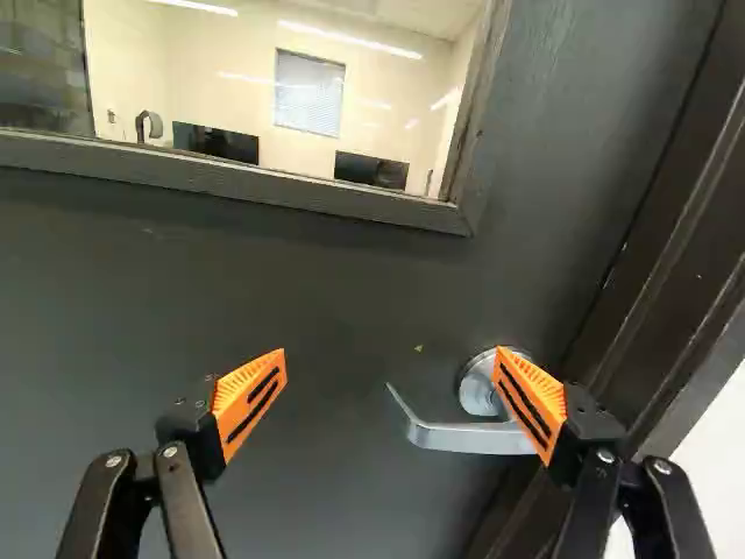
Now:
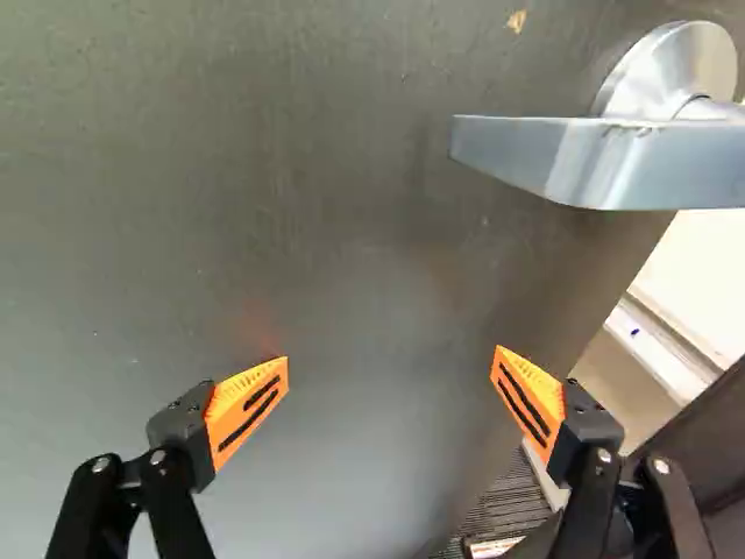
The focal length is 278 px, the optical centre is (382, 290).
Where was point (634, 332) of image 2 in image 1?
hidden
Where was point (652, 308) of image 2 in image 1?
hidden
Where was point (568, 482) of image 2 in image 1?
on the gripper
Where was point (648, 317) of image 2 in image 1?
hidden
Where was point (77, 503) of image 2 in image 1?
on the gripper
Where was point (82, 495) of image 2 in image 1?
on the gripper
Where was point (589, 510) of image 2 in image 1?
on the gripper
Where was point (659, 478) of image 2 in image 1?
on the gripper
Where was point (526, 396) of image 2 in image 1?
on the gripper
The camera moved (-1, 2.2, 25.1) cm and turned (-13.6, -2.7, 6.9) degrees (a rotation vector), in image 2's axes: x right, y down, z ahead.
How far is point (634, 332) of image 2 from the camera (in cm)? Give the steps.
Same point in image 1: hidden, so can't triangulate
Estimated depth: about 50.0 cm
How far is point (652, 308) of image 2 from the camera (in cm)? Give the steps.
Same point in image 1: hidden, so can't triangulate
Estimated depth: about 50.0 cm
